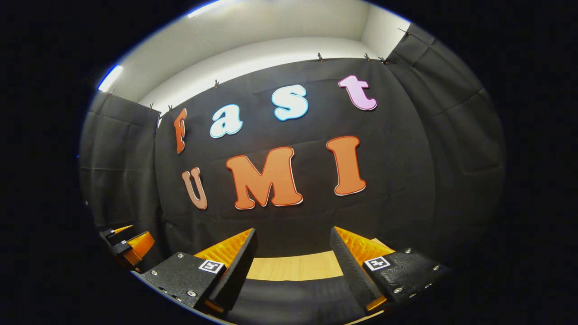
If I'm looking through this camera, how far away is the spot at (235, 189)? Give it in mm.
Depth: 669 mm.
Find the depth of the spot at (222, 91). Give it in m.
0.681 m from the camera.
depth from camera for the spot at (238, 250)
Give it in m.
Roughly 0.095 m.
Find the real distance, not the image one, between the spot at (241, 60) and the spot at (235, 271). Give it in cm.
Straight line: 120.1 cm.
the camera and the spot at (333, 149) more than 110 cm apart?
Nope
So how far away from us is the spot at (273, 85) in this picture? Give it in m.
That's 0.653 m.
